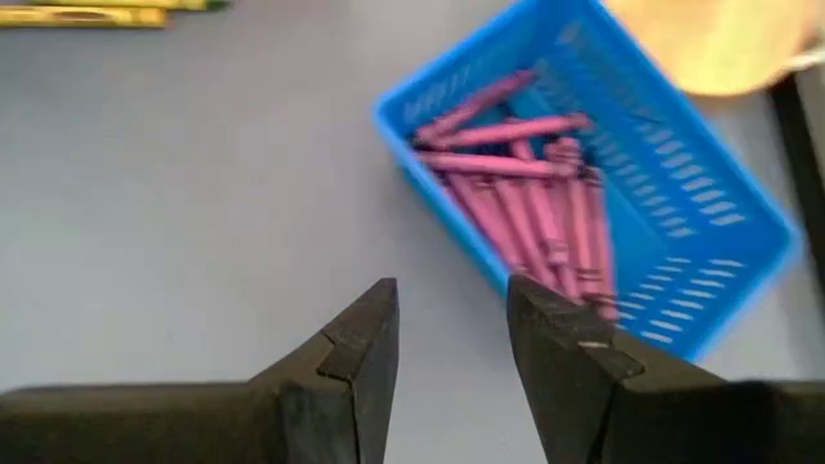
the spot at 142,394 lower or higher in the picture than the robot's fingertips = lower
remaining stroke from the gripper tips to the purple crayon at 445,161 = 0.099 m
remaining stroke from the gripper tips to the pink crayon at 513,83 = 0.130 m
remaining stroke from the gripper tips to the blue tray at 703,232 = 0.092 m
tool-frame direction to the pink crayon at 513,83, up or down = up
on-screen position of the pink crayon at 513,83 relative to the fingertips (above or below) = above
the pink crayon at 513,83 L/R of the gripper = right
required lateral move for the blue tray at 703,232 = right
